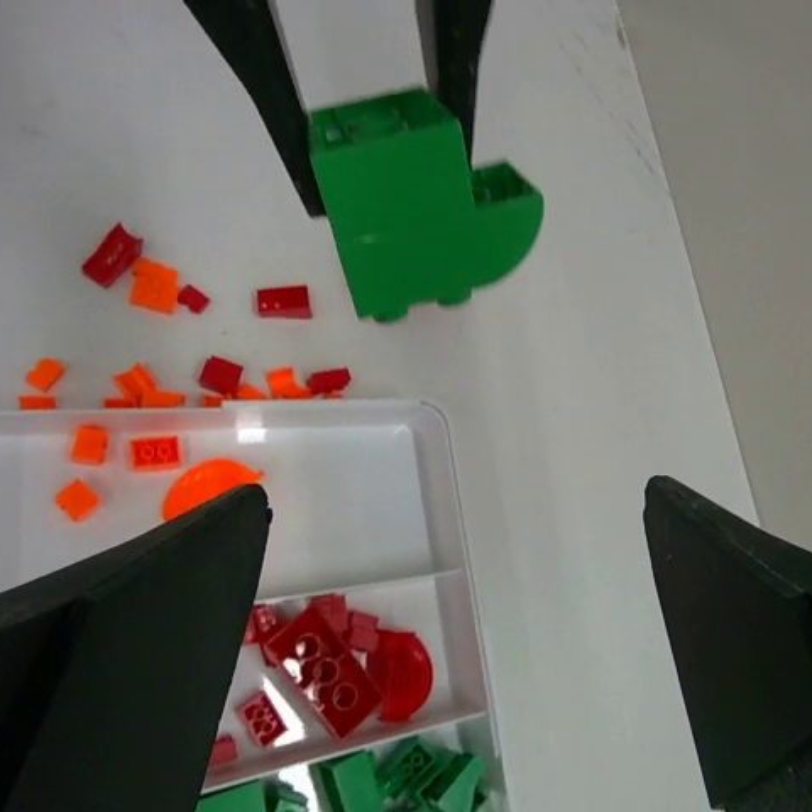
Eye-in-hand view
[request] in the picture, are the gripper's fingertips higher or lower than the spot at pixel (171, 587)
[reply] In the picture, the gripper's fingertips appear higher than the spot at pixel (171, 587).
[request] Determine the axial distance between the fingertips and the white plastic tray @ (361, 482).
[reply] I'd say 6.0 in.
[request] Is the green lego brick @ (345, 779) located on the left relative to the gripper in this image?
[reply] Yes.
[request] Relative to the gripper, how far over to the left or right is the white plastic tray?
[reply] Maybe 2.6 in to the left.
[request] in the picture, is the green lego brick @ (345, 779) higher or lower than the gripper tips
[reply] In the picture, the green lego brick @ (345, 779) appears lower than the gripper tips.
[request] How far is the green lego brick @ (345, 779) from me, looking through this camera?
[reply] Looks like 13.0 in.
